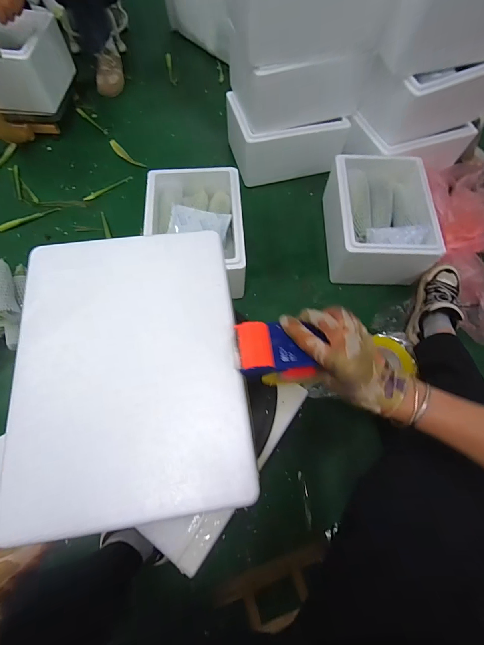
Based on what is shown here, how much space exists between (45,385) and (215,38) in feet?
5.138

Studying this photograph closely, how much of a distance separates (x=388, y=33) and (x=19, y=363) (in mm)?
1049

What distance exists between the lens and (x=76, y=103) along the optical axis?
4.104 ft

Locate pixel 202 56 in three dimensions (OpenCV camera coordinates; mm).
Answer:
(-174, -1185, 1383)

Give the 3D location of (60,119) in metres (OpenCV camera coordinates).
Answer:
(-0.689, -0.768, 1.176)

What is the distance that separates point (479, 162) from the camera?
1.061m

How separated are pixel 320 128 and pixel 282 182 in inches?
8.07

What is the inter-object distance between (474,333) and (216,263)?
2.817 feet

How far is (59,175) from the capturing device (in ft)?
3.677

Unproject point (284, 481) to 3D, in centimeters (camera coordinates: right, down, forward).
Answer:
(10.2, 38.3, 74.7)

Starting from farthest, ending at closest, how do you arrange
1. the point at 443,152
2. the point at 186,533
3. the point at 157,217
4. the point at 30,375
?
the point at 443,152 > the point at 157,217 > the point at 186,533 > the point at 30,375

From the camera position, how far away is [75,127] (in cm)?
121.1

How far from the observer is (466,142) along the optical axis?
3.249ft

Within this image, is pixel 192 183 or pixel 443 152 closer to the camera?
pixel 192 183

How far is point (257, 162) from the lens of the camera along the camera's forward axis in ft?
3.446

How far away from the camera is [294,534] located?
2.254ft

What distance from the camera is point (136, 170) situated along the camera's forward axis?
3.677ft

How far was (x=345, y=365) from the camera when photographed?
0.339m

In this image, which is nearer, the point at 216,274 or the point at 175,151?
the point at 216,274

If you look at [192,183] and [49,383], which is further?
[192,183]

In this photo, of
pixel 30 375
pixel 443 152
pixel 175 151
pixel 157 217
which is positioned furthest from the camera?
pixel 175 151

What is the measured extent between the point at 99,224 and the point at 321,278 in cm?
76.1

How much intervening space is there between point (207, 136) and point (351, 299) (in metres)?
0.842
